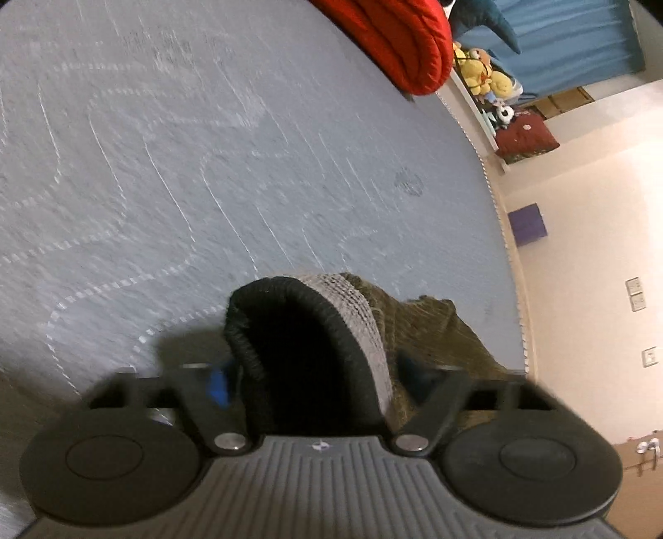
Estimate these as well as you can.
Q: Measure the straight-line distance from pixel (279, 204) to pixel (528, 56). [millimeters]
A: My estimate is 2314 mm.
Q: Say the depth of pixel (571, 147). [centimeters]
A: 122.5 cm or so.
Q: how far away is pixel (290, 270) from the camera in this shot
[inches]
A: Estimated at 10.0 in.
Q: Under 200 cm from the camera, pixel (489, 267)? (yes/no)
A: Yes
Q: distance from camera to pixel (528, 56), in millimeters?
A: Looks like 1324 mm.
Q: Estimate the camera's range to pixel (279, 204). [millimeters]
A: 265 mm from the camera.
